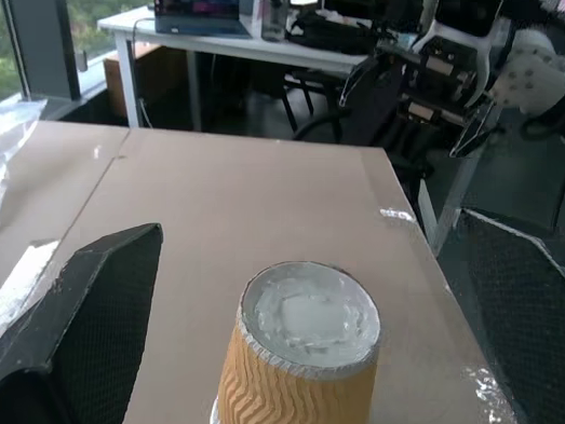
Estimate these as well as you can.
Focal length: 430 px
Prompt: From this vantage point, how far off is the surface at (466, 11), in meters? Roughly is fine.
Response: 0.28 meters

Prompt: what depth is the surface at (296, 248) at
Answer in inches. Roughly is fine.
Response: 18 inches

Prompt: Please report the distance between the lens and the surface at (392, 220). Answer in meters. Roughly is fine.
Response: 0.51 meters

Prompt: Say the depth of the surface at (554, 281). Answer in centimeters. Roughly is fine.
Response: 7 centimeters

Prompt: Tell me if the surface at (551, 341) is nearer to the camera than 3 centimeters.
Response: no

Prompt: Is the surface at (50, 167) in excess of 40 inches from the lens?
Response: no

